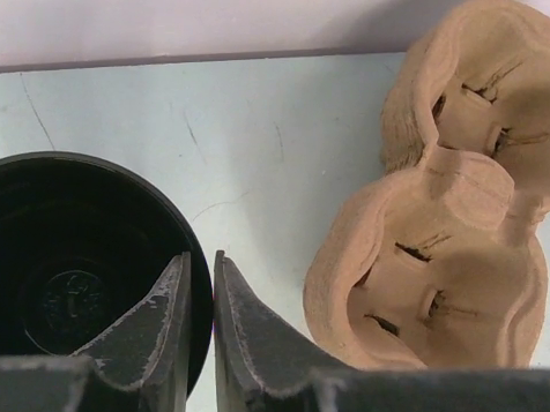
Prompt: Give me the range from the camera to the point at (287, 14). Tell me briefly.
Response: I'd estimate 29.7 cm.

Prompt: Check whether the point at (142, 204) lies at a greater depth than the point at (202, 99).
Response: Nope

Prompt: Quick sanity check: the point at (138, 104) more than 15 cm out from the camera?
Response: Yep

Prompt: Compute the depth of the point at (477, 43) in camera coordinates. Tell me briefly.
Response: 30.0 cm or so.

Prompt: Is the point at (155, 143) out past 10 cm from the camera?
Response: Yep

